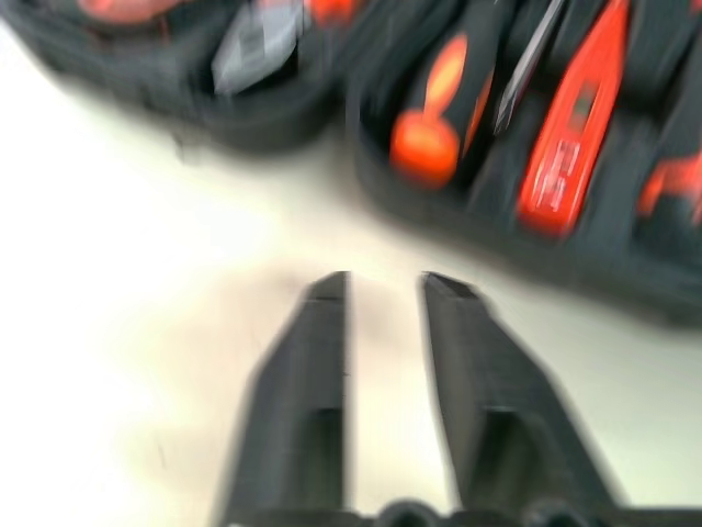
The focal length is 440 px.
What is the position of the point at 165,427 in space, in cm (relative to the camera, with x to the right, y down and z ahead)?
(-5.0, 4.5, 11.7)

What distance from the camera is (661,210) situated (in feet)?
0.386

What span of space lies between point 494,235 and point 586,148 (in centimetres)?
3.9

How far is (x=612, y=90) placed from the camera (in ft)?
0.448

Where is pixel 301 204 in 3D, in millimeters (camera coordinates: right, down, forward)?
(-16, -19, 142)

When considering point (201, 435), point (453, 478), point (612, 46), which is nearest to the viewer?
point (453, 478)

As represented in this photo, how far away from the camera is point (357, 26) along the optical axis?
5.79 inches

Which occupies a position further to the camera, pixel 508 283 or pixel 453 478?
pixel 508 283

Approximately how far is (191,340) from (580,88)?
0.143 metres

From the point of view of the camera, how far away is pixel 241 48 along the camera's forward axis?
0.478 feet

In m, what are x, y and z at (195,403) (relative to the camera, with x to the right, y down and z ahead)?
(-0.043, 0.039, 0.120)

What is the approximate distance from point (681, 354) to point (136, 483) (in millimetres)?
149

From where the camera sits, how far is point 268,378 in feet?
0.219

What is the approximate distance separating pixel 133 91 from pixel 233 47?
0.037 metres

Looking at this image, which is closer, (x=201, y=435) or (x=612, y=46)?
(x=201, y=435)

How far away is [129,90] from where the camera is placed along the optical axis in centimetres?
14.5

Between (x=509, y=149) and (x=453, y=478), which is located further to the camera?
(x=509, y=149)

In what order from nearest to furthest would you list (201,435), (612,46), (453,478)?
(453,478), (201,435), (612,46)

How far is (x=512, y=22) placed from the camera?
157 mm

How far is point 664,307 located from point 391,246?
7.7 cm

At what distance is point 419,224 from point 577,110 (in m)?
0.059

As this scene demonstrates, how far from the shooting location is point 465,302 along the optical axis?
0.281 ft

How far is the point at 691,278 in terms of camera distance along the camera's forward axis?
0.343ft
